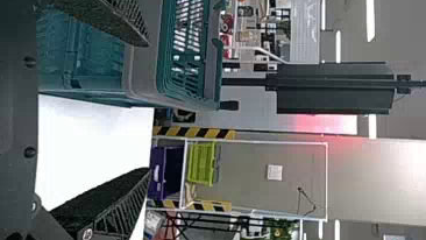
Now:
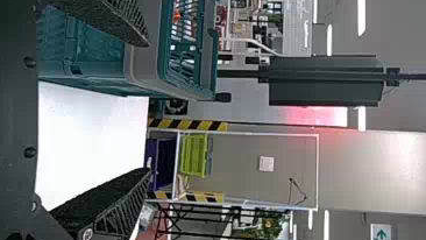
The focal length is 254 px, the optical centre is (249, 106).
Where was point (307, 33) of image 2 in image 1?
[315, 40]
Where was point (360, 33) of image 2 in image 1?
[369, 38]
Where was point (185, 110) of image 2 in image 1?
[193, 117]
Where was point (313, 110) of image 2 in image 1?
[322, 118]
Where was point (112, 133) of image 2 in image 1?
[115, 144]
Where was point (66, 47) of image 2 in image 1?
[67, 61]
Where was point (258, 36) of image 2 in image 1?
[267, 43]
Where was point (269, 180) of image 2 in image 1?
[277, 189]
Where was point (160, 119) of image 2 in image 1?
[167, 127]
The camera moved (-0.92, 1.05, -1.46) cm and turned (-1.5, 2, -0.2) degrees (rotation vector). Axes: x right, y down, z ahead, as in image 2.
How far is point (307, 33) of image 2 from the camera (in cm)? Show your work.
Same point in image 1: (315, 40)
Lens distortion: small
Corrected for the turn = (315, 40) rotated by (1.5, -2, 0.2) degrees = (306, 34)
Parallax in x = 306 - 307 = -1 px, too small to triangulate
Depth ≈ 174.2 cm
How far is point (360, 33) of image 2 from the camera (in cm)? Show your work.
Same point in image 1: (369, 38)
Lens distortion: small
Corrected for the turn = (369, 38) rotated by (1.5, -2, 0.2) degrees = (359, 32)
Parallax in x = 359 - 360 = -1 px, too small to triangulate
Depth ≈ 434.8 cm
